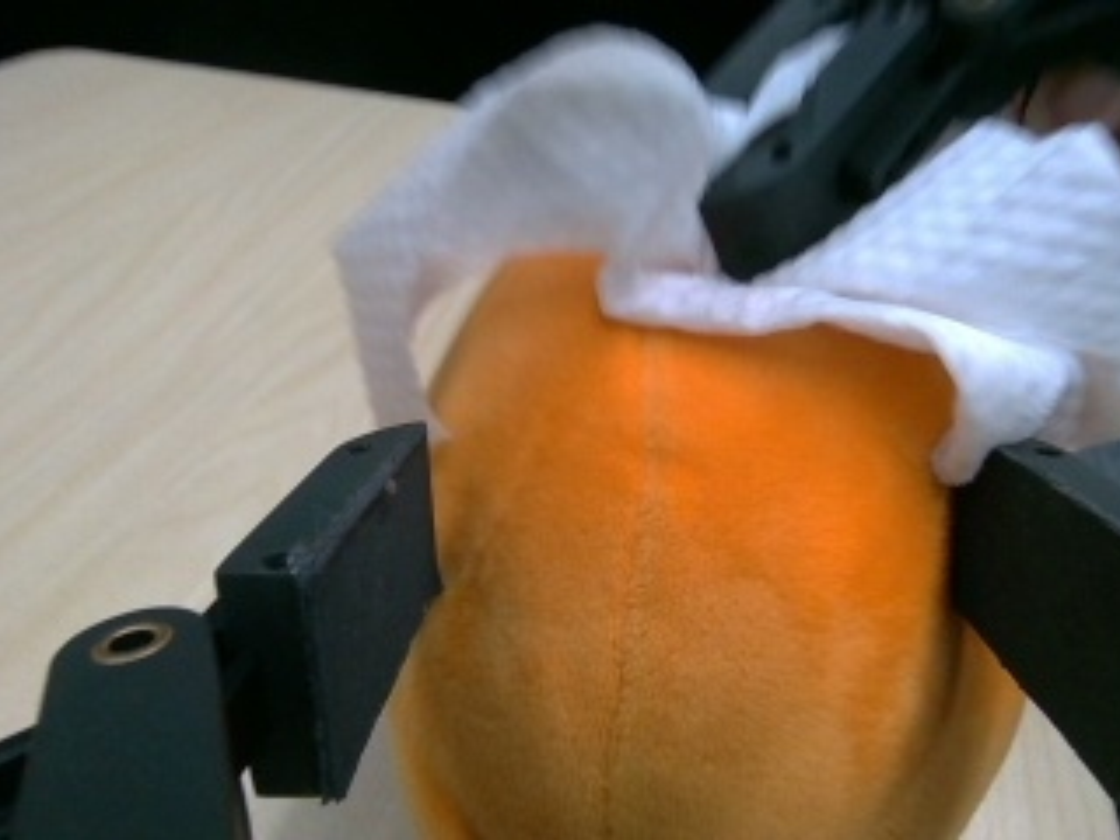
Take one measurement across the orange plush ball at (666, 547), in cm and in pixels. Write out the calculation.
True size ≈ 6.1 cm
Endpoints: (439, 547), (943, 547)
Size in pixels = 943 − 439 = 504 px
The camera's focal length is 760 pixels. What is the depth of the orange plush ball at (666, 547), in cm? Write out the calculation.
Distance from the camera = focal length × true size ÷ size in pixels = 760 × 6.1 ÷ 504 = 9.2 cm
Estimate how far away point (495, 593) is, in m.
0.09
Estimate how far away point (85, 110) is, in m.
0.43
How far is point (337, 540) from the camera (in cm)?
6.8
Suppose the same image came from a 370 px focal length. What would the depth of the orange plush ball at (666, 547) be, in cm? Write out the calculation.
Distance from the camera = focal length × true size ÷ size in pixels = 370 × 6.1 ÷ 504 = 4.5 cm
